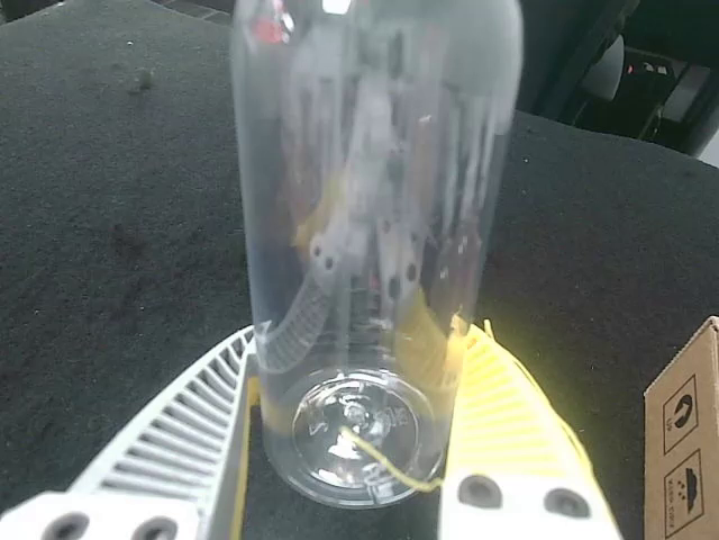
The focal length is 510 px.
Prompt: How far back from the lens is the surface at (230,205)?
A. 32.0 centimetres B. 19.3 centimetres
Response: A. 32.0 centimetres

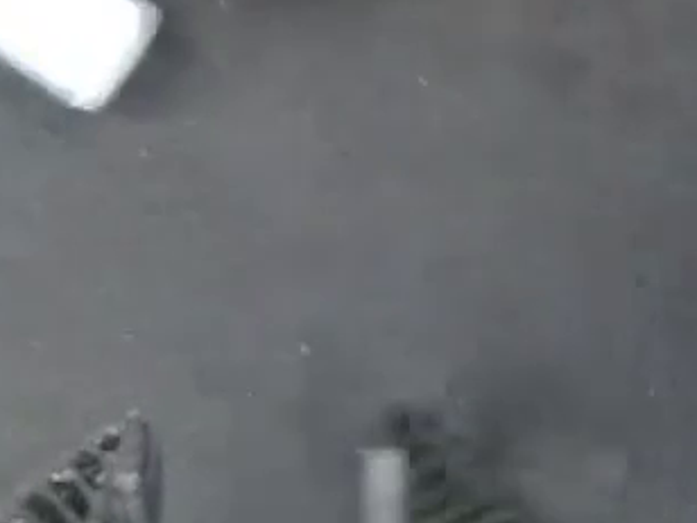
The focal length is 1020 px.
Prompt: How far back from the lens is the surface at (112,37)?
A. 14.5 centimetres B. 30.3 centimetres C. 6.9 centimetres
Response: A. 14.5 centimetres

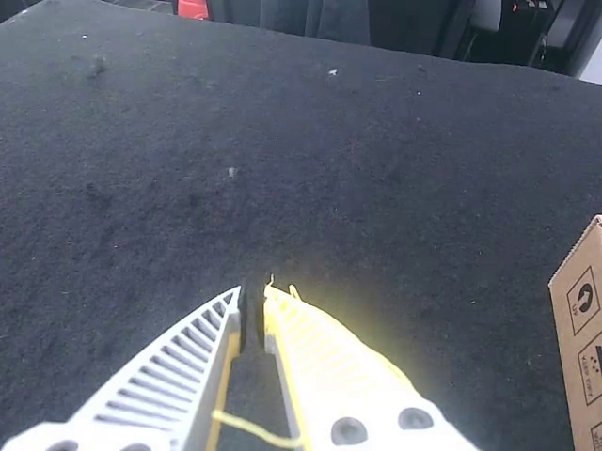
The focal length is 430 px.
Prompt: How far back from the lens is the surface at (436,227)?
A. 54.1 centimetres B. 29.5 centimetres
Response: B. 29.5 centimetres

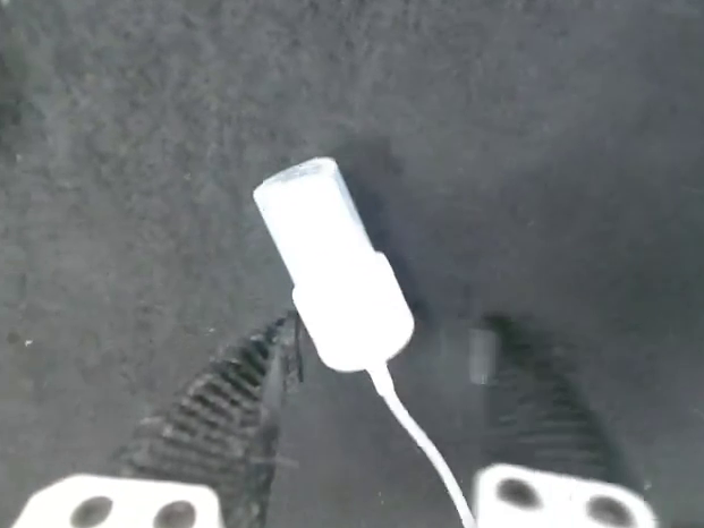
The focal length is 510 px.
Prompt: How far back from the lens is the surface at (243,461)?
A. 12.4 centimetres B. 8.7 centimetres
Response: B. 8.7 centimetres

